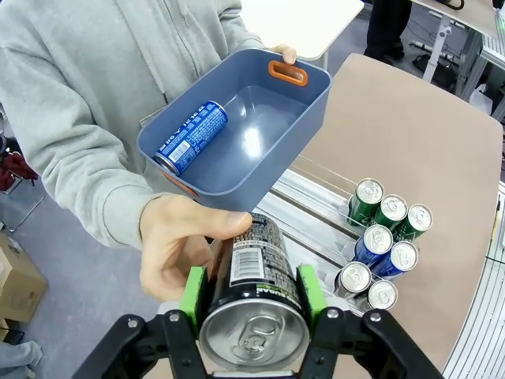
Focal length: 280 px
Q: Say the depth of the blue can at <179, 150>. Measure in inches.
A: 16.9 in
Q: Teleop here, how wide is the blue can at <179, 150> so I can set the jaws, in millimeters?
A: 52 mm
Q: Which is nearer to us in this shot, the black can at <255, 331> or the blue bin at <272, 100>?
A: The black can
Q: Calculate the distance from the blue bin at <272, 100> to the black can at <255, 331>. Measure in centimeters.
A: 47.9 cm
